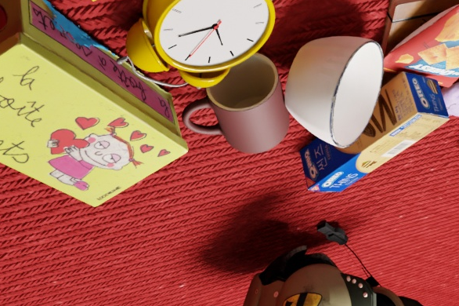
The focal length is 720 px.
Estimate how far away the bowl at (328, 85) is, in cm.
74.0
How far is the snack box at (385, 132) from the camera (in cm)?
85.7
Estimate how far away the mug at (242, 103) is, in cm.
73.8
